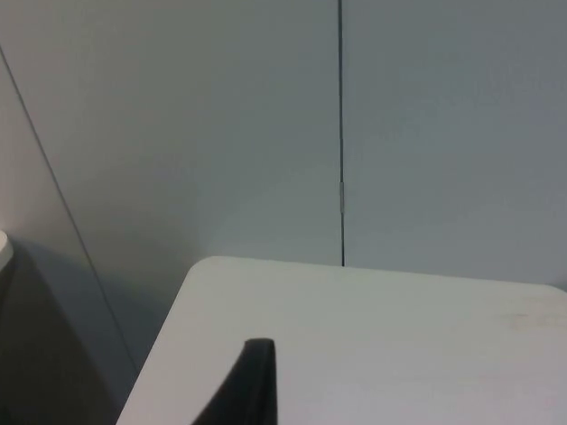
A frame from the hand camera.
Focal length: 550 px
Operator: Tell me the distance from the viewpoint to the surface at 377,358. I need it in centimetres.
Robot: 64.6 centimetres
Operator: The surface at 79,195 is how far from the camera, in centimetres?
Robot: 74.5 centimetres
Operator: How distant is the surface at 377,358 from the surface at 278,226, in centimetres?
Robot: 20.6 centimetres
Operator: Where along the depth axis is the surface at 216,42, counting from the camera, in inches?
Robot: 22.1 inches
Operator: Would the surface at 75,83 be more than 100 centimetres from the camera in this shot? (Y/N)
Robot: N
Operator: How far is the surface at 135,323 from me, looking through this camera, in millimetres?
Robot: 929 millimetres
